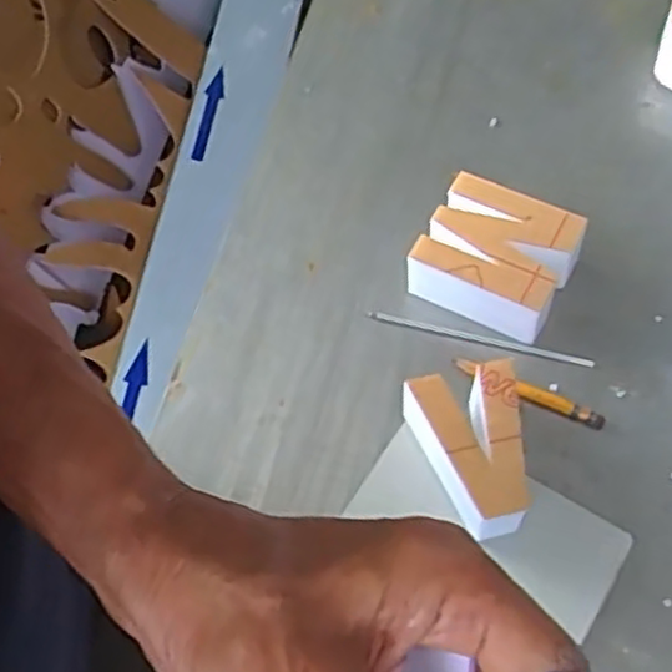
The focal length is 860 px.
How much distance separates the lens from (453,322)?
0.522 metres

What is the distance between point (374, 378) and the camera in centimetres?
50.7

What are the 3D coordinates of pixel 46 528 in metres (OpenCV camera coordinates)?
(-0.088, 0.058, 0.264)

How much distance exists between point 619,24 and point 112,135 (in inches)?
39.87

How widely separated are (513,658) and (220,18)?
1714 millimetres

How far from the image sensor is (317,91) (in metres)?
0.615

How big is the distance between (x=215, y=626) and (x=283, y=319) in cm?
32.3

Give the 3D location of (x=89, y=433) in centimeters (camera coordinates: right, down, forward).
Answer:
(-7.5, 2.9, 26.3)

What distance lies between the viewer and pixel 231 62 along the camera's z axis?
178.5 centimetres

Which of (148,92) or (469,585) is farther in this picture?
(148,92)

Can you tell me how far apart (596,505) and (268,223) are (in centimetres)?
26.6

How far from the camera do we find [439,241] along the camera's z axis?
50.5cm

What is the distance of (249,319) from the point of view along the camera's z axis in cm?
52.8

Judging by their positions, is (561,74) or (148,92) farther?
(148,92)

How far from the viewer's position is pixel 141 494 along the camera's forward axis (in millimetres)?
249

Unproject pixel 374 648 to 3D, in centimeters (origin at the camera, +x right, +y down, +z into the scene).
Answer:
(1.0, 8.1, 22.2)

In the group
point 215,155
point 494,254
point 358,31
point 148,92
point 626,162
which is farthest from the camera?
point 215,155

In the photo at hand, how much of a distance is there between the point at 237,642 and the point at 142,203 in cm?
131.6

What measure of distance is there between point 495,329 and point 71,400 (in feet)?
0.999

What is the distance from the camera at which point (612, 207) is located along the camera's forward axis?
557 mm

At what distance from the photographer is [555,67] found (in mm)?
599

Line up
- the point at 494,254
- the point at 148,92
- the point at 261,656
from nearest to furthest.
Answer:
the point at 261,656 < the point at 494,254 < the point at 148,92

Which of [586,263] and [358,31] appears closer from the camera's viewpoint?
[586,263]
